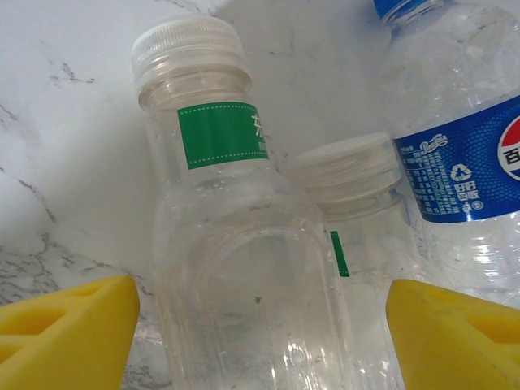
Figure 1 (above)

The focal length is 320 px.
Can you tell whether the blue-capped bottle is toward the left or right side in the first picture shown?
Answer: right
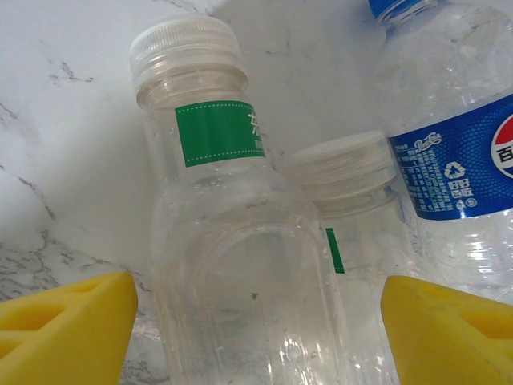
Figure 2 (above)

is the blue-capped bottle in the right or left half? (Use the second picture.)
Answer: right
